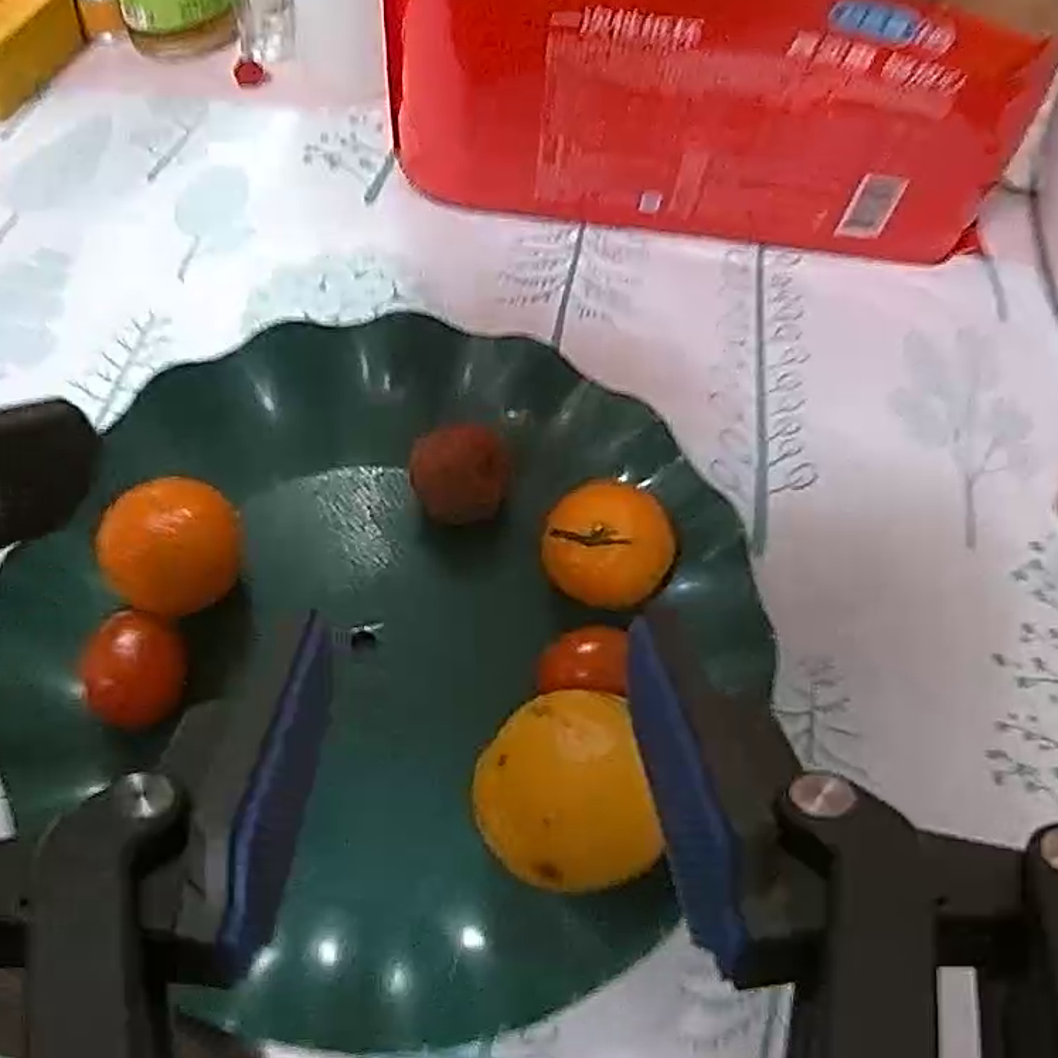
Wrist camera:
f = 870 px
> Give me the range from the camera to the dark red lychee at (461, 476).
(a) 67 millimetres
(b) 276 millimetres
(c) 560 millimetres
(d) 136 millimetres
(b) 276 millimetres
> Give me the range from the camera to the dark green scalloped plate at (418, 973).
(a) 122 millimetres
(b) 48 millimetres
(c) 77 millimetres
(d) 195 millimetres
(d) 195 millimetres
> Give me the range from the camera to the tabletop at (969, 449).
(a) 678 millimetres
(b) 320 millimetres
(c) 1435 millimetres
(b) 320 millimetres
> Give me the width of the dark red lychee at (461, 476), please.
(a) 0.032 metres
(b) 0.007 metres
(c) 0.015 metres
(a) 0.032 metres
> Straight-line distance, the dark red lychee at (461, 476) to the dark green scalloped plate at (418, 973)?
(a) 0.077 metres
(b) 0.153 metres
(b) 0.153 metres
